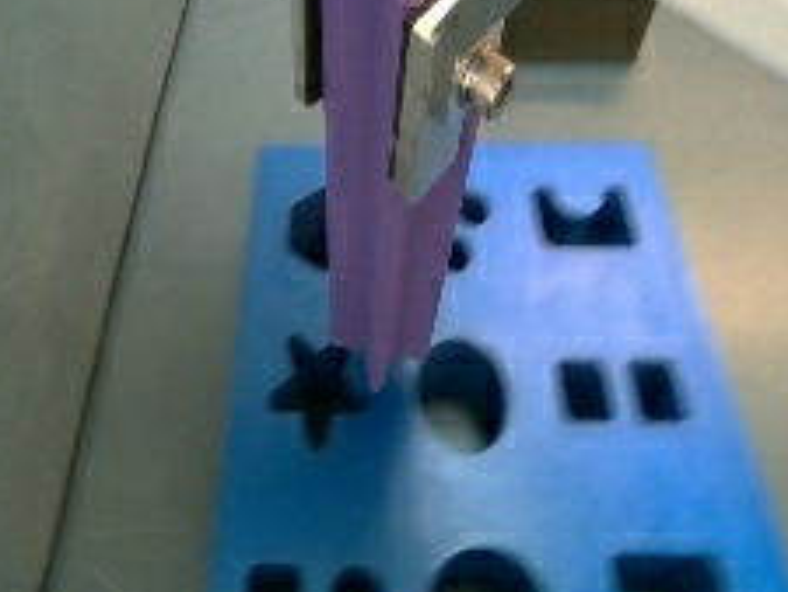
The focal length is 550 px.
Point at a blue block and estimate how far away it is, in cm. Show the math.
Position in the image: (590, 485)
Edges: (232, 408), (733, 408)
Span in the image = 733 - 232 = 501 px
Actual span ≈ 22.8 cm
Distance = focal length · actual span / span in the image = 550 · 22.8 / 501 = 25.0 cm
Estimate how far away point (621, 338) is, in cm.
26.3
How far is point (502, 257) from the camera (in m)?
0.287
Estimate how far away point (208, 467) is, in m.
0.292
